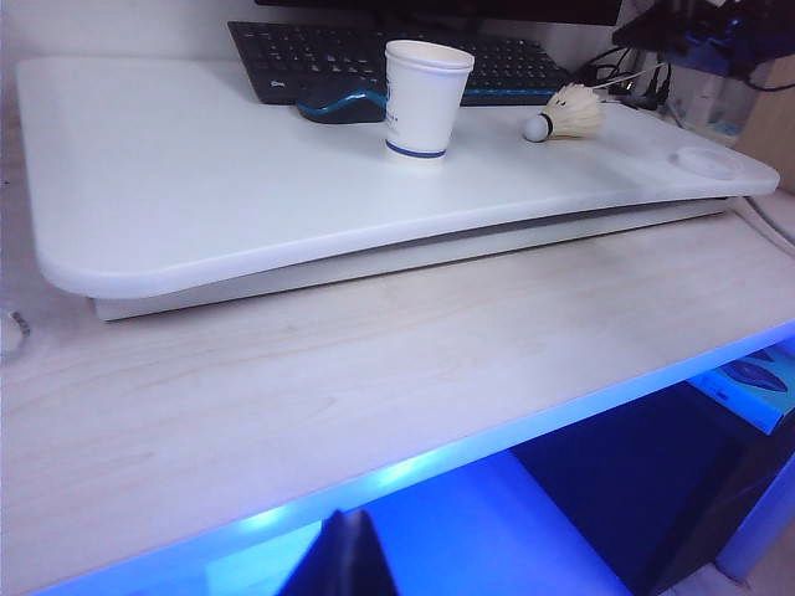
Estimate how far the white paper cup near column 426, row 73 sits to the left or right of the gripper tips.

right: 2.0 cm

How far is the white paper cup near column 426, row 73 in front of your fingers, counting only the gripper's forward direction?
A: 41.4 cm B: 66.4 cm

A

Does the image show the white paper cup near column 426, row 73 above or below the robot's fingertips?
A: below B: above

B

